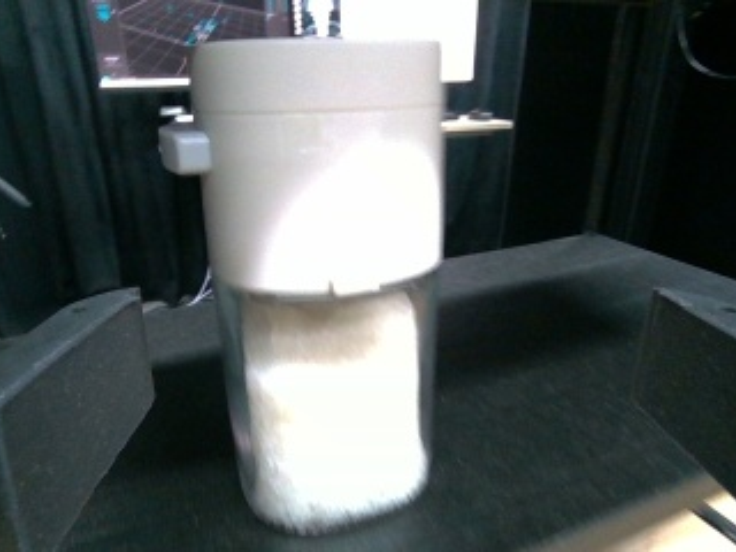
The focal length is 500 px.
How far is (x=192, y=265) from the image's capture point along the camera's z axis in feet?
6.48

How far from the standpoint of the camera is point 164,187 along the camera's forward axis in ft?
5.99

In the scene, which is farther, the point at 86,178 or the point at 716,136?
the point at 86,178

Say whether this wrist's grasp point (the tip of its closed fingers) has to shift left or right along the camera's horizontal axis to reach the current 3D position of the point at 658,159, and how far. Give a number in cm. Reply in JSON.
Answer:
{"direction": "right", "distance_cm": 74.3}

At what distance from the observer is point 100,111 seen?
5.431ft

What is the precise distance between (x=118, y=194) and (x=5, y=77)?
1.583 feet

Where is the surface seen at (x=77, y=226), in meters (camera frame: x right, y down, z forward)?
(-1.044, -0.177, 1.729)

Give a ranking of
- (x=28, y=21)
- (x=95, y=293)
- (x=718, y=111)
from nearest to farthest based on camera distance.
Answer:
(x=718, y=111), (x=28, y=21), (x=95, y=293)

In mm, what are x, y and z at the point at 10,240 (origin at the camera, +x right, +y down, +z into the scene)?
(-995, -99, 1327)

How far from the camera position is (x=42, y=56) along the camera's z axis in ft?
5.02

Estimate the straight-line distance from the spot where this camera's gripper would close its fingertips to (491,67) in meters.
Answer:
2.11

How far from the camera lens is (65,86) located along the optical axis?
159.9cm

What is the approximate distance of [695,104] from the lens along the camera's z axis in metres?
1.24

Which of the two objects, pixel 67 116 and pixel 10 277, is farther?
pixel 67 116

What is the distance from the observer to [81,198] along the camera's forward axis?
1.70 metres

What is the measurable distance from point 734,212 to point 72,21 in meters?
1.96

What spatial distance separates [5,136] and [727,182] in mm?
1973

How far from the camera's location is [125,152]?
5.684 ft

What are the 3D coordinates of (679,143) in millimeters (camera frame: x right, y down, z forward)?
(782, -333, 1292)

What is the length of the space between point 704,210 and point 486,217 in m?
1.07

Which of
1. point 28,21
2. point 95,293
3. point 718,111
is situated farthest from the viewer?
point 95,293

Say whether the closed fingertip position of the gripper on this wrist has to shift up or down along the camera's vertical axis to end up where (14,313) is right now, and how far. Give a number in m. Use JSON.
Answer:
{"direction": "down", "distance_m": 0.098}

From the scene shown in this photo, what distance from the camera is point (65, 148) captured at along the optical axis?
163.7 cm

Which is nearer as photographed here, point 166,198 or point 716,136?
point 716,136

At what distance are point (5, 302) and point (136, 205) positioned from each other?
2.089 feet

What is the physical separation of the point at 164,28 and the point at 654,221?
5.052 feet

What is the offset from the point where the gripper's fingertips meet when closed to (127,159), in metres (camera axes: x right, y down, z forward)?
(-0.867, -0.425, 1.629)
